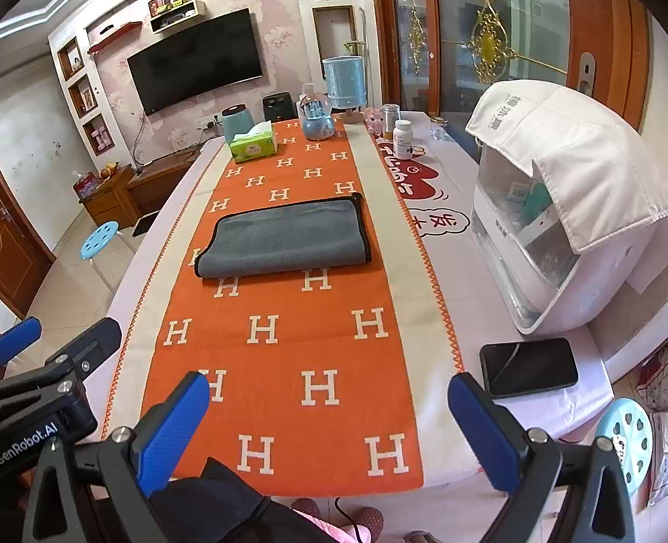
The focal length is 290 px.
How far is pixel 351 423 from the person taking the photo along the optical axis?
0.29m

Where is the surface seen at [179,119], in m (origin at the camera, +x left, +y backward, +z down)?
(1.345, -1.982, -1.369)

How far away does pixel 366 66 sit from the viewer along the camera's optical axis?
1708 millimetres

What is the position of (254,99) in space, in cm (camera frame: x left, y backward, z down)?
(64.6, -198.0, -143.9)

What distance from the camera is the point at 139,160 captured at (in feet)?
7.11

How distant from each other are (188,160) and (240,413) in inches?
88.88

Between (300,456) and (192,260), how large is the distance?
414 mm

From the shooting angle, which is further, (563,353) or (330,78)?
(330,78)

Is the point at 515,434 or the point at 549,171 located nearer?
the point at 515,434

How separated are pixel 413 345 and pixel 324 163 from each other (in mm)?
542

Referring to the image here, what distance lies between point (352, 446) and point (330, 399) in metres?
0.06

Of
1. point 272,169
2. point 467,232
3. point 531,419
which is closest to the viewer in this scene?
point 531,419

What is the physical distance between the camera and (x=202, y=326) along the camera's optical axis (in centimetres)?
39.8

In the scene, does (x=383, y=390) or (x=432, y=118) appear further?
(x=432, y=118)

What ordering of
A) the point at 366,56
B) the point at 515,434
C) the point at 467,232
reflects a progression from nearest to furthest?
the point at 515,434, the point at 467,232, the point at 366,56

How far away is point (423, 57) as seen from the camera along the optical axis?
3.104 feet

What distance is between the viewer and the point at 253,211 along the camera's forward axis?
22.73 inches

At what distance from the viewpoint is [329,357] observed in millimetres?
347

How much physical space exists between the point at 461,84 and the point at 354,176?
502 mm

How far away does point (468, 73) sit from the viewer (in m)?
0.62

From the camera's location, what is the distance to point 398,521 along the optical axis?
675mm

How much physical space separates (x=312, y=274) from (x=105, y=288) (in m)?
2.08

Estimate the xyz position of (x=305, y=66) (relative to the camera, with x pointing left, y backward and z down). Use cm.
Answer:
(21.0, -181.1, -162.7)
